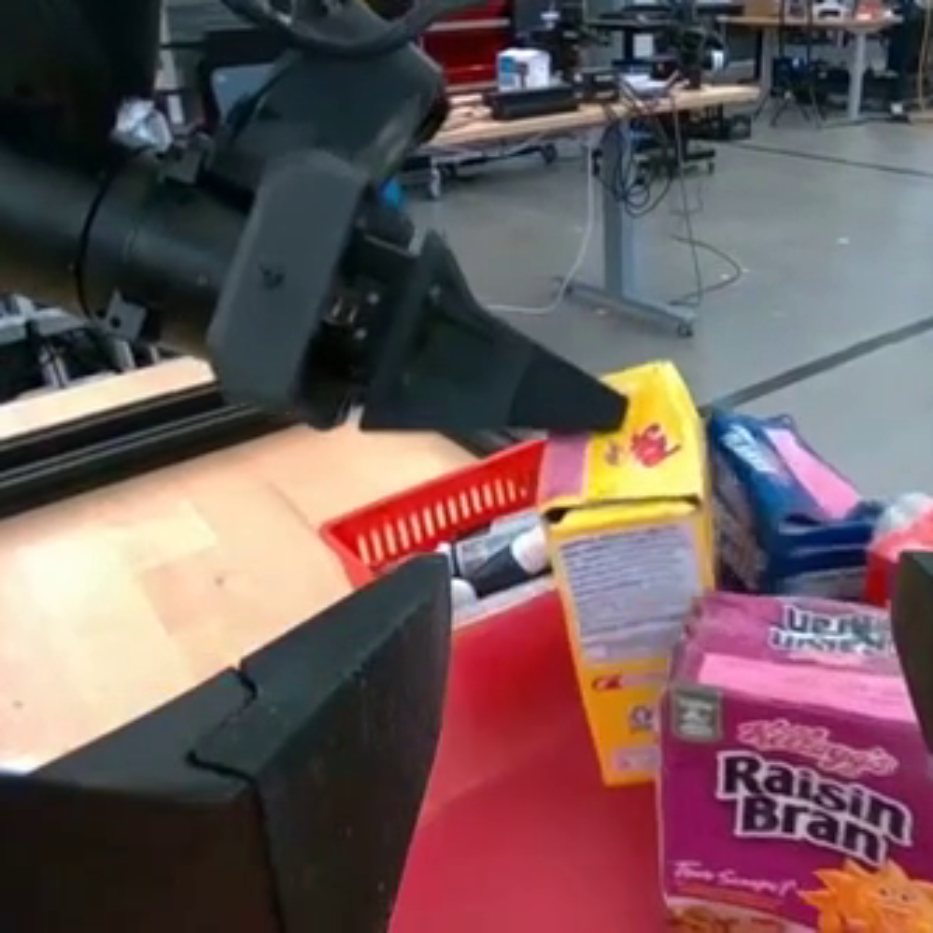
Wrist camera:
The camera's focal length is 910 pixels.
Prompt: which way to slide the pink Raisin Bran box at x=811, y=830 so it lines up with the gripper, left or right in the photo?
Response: Left

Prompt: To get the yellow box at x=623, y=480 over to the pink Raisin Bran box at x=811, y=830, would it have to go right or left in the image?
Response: Right

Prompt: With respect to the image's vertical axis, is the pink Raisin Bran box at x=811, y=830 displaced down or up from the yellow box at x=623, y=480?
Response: Down

